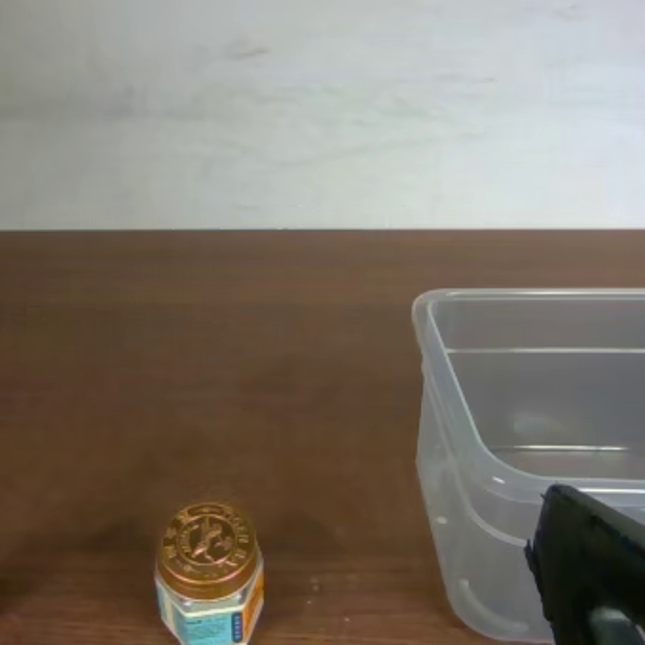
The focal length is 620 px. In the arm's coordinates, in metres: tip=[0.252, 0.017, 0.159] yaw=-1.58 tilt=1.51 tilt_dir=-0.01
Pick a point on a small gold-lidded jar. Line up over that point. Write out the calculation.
Small gold-lidded jar: pixel (209, 556)
Spot straight below the gripper: below the image
Gap right in the image ≈ -0.015 m
Gap up in the image ≈ 0.093 m
Image right, in the arm's axes = (cos(yaw), sin(yaw)) = (cos(-1.58), sin(-1.58)) = (-0.009, -1.000)
Image up, in the arm's axes = (-sin(yaw), cos(yaw)) = (1.000, -0.009)
Move = gap right · image right + gap up · image up = -0.015 · (-0.009, -1.000) + 0.093 · (1.000, -0.009) = (0.093, 0.014) m
Target = tip + move = (0.252, 0.017) + (0.093, 0.014) = (0.345, 0.031) m
Distance to move = √(0.093² + 0.014²) = 0.094 m
Lined up to begin with (within 0.02 m)? 0.094 ≥ 0.02, so no
